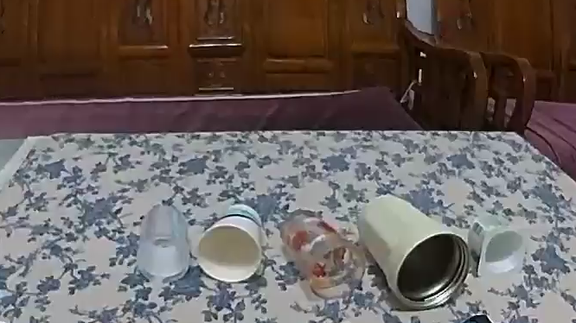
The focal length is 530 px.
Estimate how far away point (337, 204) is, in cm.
74.3
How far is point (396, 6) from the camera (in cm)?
156.9
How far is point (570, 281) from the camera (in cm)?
55.7
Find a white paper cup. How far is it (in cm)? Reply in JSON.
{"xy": [233, 244], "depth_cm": 57.4}
